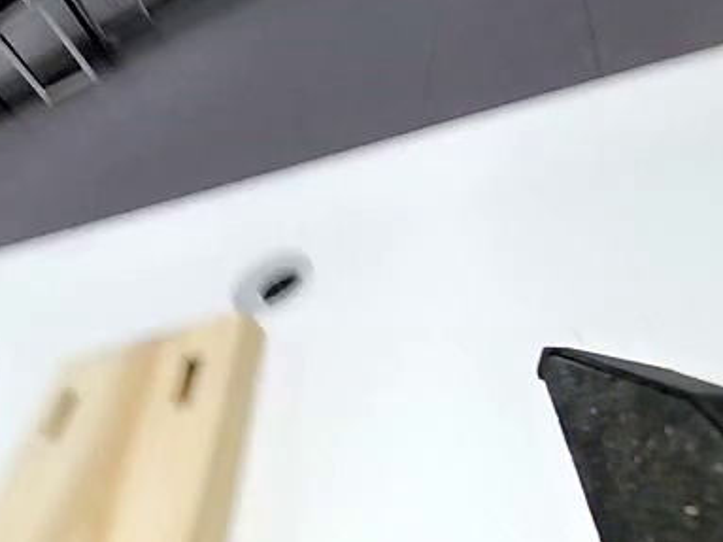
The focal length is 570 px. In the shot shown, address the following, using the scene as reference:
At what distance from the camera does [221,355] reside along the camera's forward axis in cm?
31.8

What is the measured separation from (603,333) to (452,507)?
0.324 ft

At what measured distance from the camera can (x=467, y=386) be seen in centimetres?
25.7

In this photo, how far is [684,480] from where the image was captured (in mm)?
70

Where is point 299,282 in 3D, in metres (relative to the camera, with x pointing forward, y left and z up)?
(0.359, 0.039, -0.007)

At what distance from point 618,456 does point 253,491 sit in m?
0.200

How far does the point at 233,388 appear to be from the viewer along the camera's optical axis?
0.974 ft

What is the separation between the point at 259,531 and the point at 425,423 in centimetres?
8.4

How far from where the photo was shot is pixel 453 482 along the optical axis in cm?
22.1

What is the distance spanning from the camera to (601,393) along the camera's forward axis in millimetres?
85

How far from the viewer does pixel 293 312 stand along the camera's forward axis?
339 millimetres

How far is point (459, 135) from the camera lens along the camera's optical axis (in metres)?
0.414

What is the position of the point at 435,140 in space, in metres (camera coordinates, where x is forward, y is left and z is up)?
(0.422, -0.049, 0.090)

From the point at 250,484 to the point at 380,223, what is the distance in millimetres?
187

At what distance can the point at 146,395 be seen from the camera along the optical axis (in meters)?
0.318

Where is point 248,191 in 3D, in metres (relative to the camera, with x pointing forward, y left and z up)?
(0.473, 0.094, 0.066)
